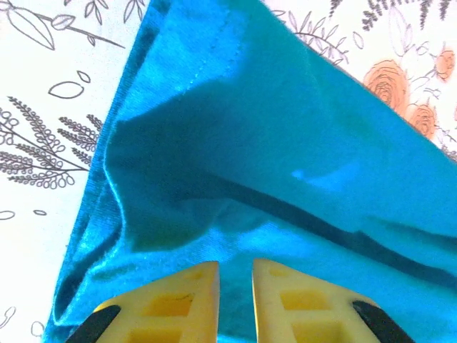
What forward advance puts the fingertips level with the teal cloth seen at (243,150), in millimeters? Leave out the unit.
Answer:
29
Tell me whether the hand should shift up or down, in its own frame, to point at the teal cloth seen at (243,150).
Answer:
up
